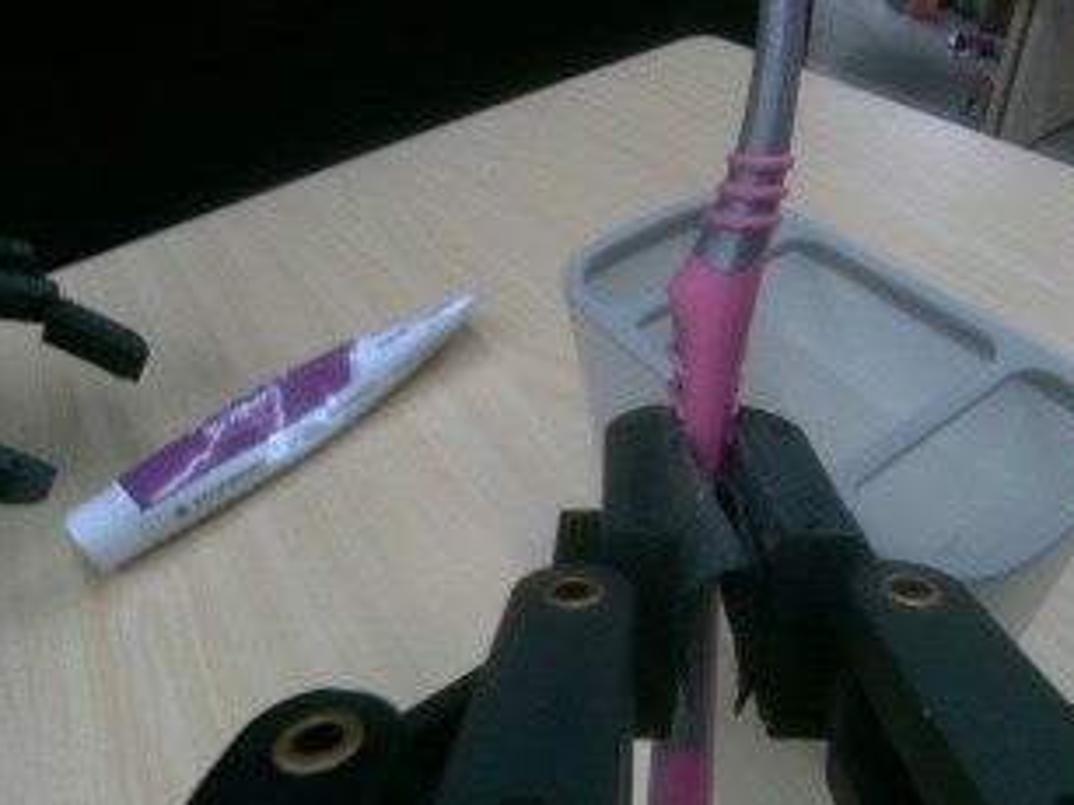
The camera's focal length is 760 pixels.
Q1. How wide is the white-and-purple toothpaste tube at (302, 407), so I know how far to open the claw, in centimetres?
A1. Approximately 3.5 cm.

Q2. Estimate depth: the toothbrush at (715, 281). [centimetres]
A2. Around 9.1 cm.

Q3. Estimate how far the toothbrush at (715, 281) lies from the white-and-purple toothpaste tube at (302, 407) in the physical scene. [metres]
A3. 0.285 m or so.

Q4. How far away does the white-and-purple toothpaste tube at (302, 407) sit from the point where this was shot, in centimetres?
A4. 33.2 cm, roughly.

